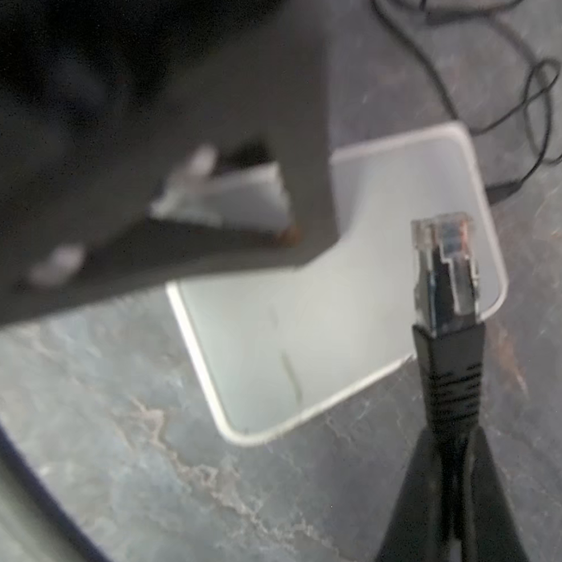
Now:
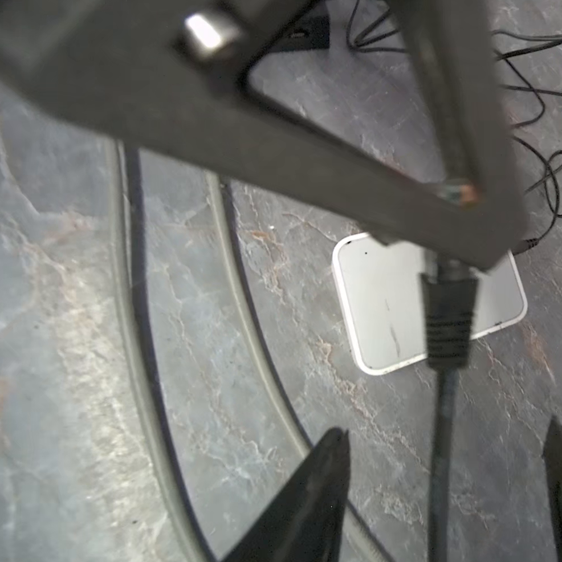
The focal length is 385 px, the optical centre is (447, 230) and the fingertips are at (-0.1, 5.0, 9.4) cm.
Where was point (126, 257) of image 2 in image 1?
out of view
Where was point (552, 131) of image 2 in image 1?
[537, 25]
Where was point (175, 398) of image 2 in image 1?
out of view
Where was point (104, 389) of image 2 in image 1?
out of view
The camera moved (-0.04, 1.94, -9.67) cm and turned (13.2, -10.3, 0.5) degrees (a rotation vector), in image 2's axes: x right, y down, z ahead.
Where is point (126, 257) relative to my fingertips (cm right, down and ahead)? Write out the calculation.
Match in image 1: out of view, so can't triangulate
Estimated depth ≈ 18.4 cm
Right of the camera = (x - centre x) · depth / focal length = (126 - 447) · 18.4 / 385 = -15.3 cm
Down from the camera = (y - centre y) · depth / focal length = (257 - 230) · 18.4 / 385 = 1.3 cm
From the fingertips = (right, down, depth) - fingertips = (-15.3, 1.3, 18.4) - (-0.1, 5.0, 9.4) = (-15.2, -3.7, 9.0) cm
If I closed now, would that point be between the fingertips? no
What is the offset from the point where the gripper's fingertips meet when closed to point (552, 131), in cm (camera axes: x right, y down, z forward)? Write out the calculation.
Match in image 1: (537, 25)
Lens distortion: small
Corrected for the turn = (537, 25) rotated by (-13.2, 10.3, -0.5) degrees = (601, 119)
Parallax in x = 601 - 552 = 49 px
Pixels from centre = 601 - 447 = 154 px
Depth = (focal length · move right - pixels from centre · move ahead) / parallax = (385 · (-0.04) - 154 · (-9.67)) / 49 = (-15.4 - (-1489.18)) / 49 = 1473.78 / 49 = 30.1 cm
Right of the camera ≈ 8.2 cm
Down from the camera ≈ -7.2 cm
From the fingertips = (right, down, depth) - fingertips = (8.2, -7.2, 30.1) - (-0.1, 5.0, 9.4) = (8.3, -12.2, 20.7) cm
If I closed now, would that point be between the fingertips? no
